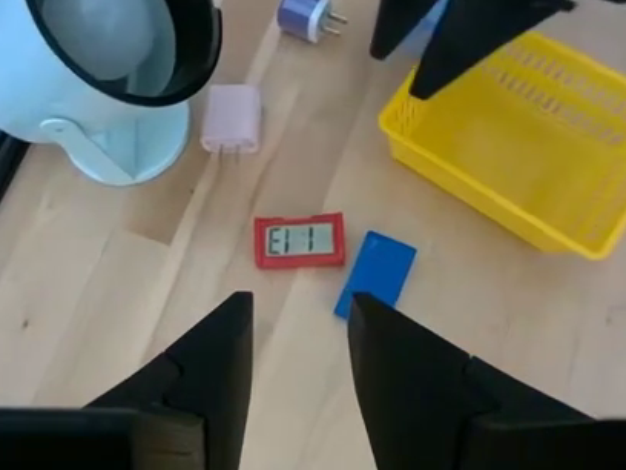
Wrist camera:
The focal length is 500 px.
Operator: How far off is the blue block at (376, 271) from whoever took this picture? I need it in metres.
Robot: 0.339 metres
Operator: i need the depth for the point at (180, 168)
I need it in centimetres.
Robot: 37.3 centimetres
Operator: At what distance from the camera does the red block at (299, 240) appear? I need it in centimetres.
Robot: 34.8 centimetres
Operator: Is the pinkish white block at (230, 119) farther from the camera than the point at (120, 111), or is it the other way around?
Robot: the pinkish white block at (230, 119)
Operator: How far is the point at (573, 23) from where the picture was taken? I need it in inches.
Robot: 15.9 inches
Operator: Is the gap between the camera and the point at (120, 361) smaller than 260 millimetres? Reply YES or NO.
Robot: NO
